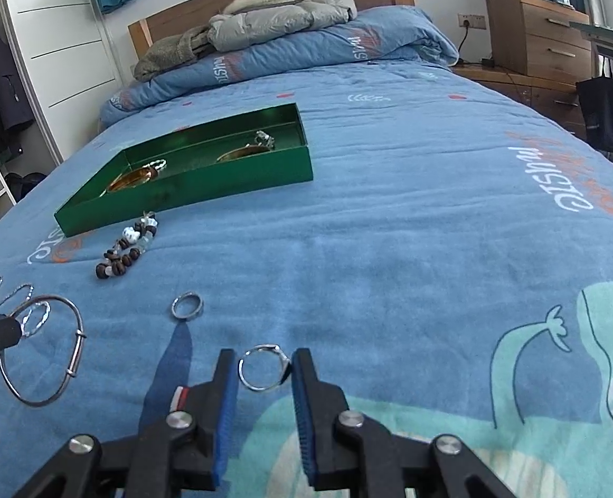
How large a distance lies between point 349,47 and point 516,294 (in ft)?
3.992

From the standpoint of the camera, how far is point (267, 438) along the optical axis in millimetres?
121

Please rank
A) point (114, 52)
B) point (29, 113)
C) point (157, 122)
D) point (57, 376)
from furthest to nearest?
1. point (114, 52)
2. point (29, 113)
3. point (157, 122)
4. point (57, 376)

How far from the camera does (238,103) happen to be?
0.744 m

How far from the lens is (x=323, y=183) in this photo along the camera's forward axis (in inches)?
11.52

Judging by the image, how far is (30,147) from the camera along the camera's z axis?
116.2cm

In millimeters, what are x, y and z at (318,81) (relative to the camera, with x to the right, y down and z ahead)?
(44, -455, 800)

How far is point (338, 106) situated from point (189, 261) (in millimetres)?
439

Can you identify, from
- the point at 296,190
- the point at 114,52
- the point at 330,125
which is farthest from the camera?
the point at 114,52

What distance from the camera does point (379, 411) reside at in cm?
12.4

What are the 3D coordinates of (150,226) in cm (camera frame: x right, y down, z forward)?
(-13.9, -2.2, 26.7)

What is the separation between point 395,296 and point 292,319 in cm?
5.8

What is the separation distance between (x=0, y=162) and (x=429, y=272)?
1.692m

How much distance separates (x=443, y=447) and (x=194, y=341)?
0.468 feet

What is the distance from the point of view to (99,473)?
0.048 meters

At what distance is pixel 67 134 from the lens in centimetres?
124.6

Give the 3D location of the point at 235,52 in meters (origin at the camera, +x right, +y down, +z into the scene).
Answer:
(-0.258, -0.805, 1.118)

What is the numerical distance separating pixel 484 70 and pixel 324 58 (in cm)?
79.3

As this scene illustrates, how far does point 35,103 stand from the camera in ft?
3.366

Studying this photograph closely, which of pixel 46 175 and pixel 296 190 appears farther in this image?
pixel 46 175

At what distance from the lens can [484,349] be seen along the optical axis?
0.443 ft

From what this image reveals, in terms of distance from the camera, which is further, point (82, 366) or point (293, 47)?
point (293, 47)

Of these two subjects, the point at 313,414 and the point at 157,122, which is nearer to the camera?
the point at 313,414
